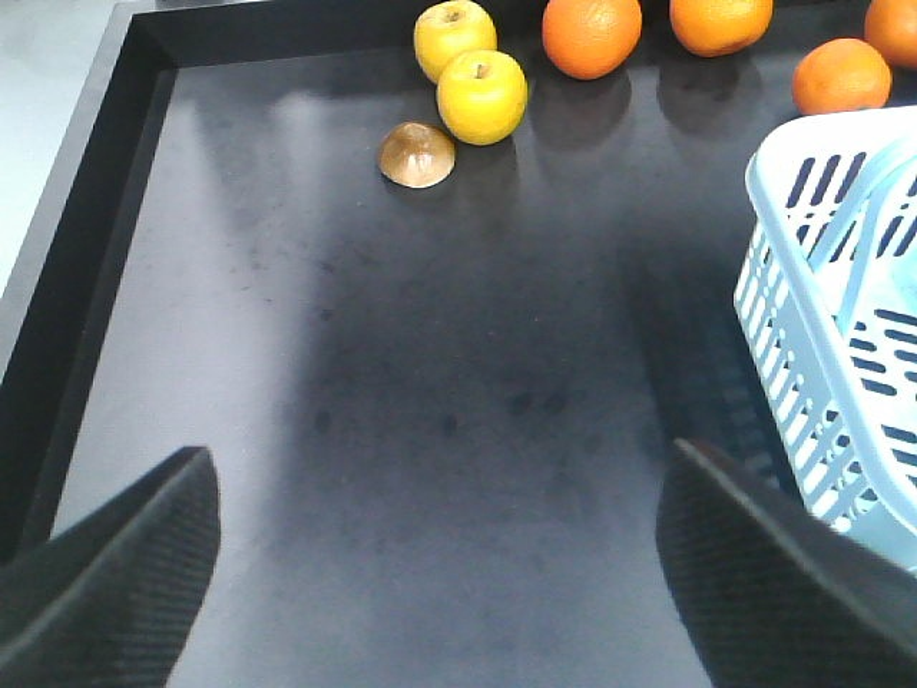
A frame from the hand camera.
How wide does the hand have to open to take the yellow fruit @ <482, 92> in millimetres? Return JSON.
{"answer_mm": 77}

